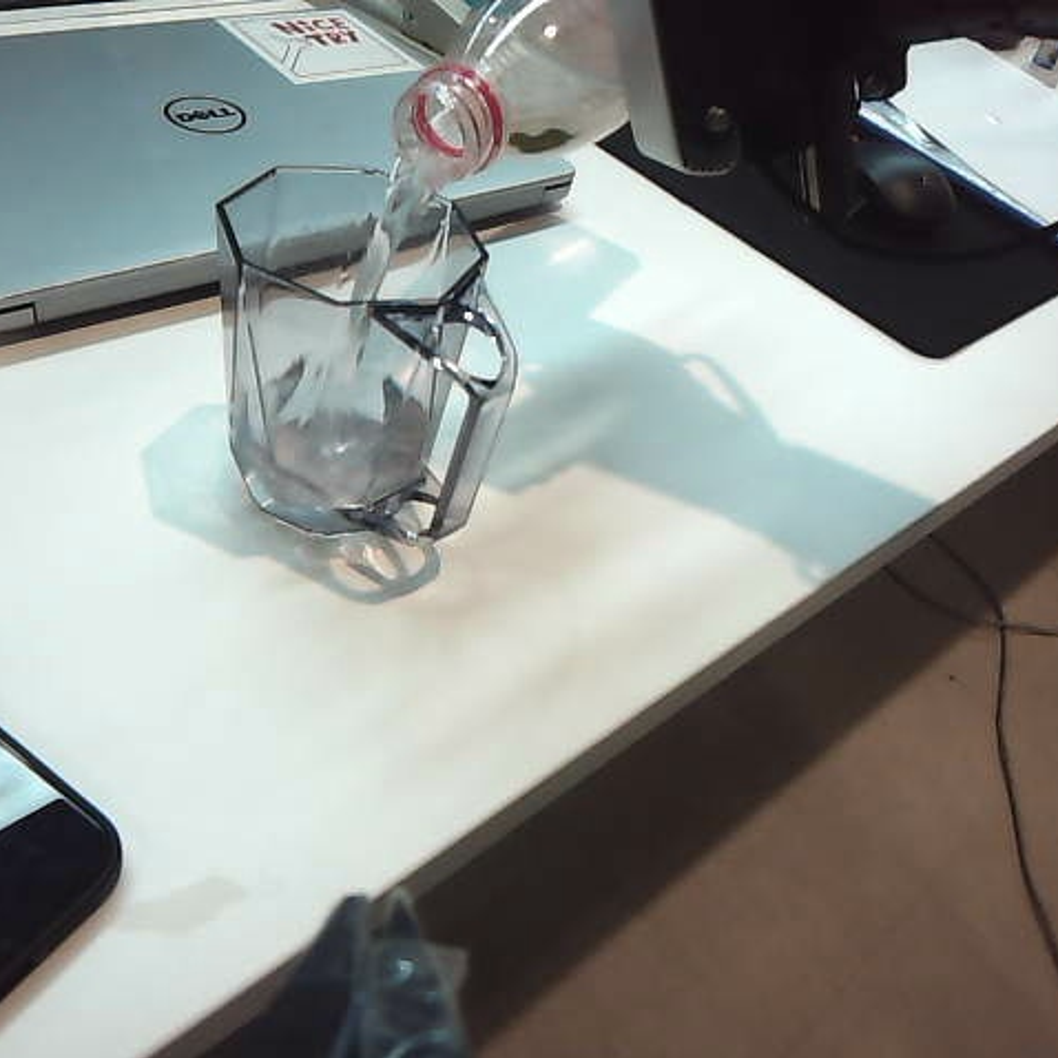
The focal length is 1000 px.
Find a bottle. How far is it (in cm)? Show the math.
Location: (525, 83)
Edges: (395, 114), (614, 50)
Apparent size = √((614 − 395)² + (114 − 50)²) = 228 px
True size ≈ 6.7 cm
Distance = focal length × true size ÷ apparent size = 1000 × 6.7 ÷ 228 = 29.4 cm
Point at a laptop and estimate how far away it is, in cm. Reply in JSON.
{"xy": [43, 171], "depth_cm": 44.6}
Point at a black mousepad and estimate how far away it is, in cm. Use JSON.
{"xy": [932, 308], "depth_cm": 54.8}
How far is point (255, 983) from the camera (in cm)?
24.9
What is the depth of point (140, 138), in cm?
48.2
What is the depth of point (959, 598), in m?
1.591
